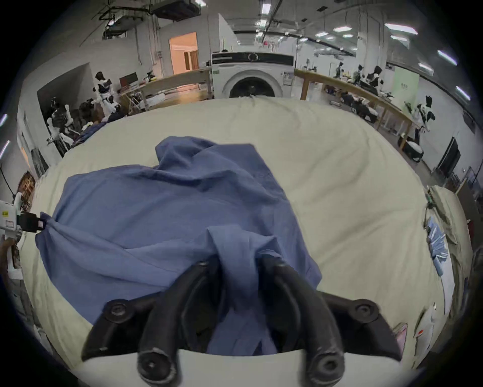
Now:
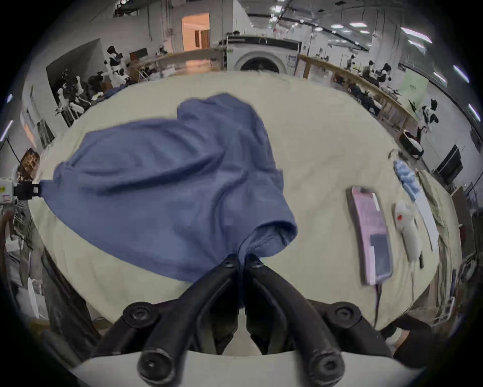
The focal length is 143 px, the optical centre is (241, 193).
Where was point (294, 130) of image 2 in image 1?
[328, 264]
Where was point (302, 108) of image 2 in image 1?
[331, 182]
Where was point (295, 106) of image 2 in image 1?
[320, 179]
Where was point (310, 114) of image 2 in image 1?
[344, 195]
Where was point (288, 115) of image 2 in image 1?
[316, 217]
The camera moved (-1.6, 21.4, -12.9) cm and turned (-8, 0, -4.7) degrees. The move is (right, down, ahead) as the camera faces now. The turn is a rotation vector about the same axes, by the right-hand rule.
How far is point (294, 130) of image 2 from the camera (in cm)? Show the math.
Same point in image 1: (328, 264)
Lens distortion: too large to triangulate
Depth by eye ≈ 28.1 cm
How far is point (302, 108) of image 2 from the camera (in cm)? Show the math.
Same point in image 1: (331, 182)
Lens distortion: too large to triangulate
Depth by eye ≈ 35.0 cm
